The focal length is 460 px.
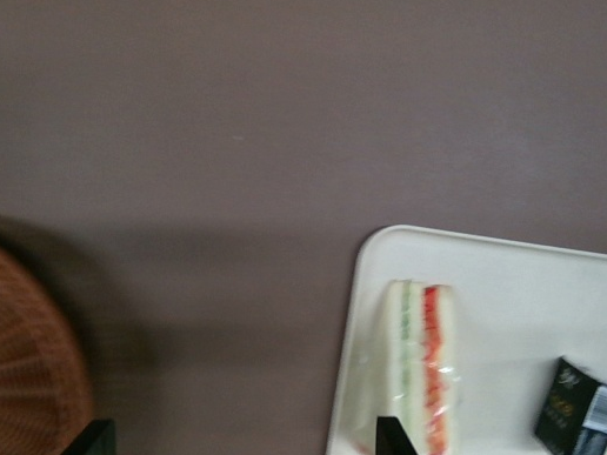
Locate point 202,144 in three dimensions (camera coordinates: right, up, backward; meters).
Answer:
(-0.080, 0.066, -0.368)

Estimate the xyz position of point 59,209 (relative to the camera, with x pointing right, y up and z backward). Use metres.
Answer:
(-0.198, 0.014, -0.372)

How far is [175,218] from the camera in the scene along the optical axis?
1.219ft

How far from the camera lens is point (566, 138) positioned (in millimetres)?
363

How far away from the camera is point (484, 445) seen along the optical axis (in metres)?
0.38

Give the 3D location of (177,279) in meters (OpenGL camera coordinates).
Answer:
(-0.104, -0.043, -0.375)

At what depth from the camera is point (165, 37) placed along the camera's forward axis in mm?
364

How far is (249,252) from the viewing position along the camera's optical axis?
373 mm

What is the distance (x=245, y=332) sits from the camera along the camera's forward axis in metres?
0.38

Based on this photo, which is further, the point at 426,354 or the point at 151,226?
the point at 151,226

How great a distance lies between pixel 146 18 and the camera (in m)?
0.36

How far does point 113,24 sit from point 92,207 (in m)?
0.14

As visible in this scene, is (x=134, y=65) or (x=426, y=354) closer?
(x=426, y=354)

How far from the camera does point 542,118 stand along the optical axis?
0.36 metres

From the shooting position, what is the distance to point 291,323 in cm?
37.6

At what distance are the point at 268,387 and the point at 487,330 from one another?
189 mm

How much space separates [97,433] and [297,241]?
0.25 m

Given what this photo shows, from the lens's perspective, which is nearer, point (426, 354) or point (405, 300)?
point (426, 354)

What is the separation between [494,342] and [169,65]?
1.137 feet

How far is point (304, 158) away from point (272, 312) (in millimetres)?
128

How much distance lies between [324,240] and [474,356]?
15.9 cm
